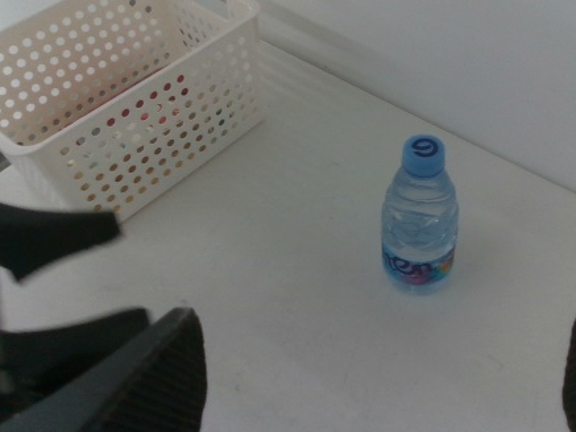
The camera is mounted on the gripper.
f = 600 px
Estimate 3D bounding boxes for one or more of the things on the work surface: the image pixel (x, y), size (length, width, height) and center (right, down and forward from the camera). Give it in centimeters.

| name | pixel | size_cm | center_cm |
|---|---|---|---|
| blue plastic water bottle | [419, 207] | [6.0, 3.2, 17.2] | [10.8, 1.1, 47.9] |

